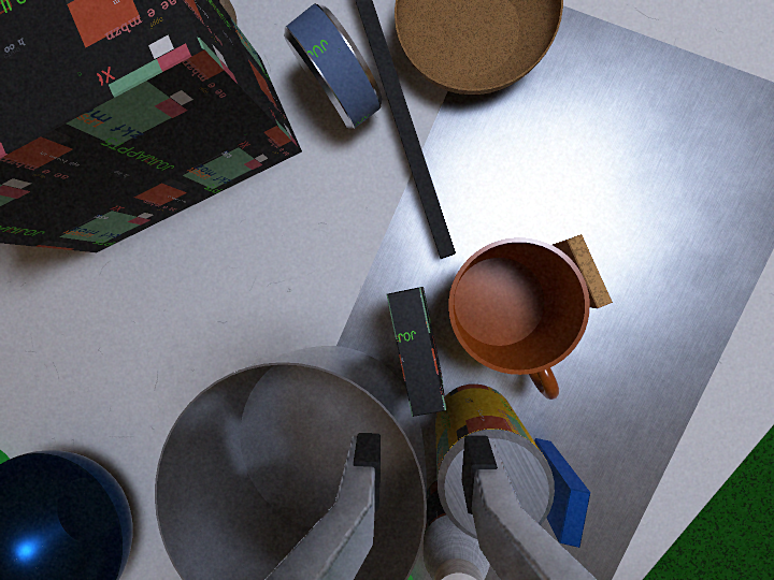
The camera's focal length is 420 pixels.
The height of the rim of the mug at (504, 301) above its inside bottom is 7.9 cm.
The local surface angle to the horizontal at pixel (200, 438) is 88°.
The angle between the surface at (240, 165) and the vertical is 0°.
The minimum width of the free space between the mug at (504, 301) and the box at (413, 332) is 1.4 cm.
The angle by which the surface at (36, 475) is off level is 41°.
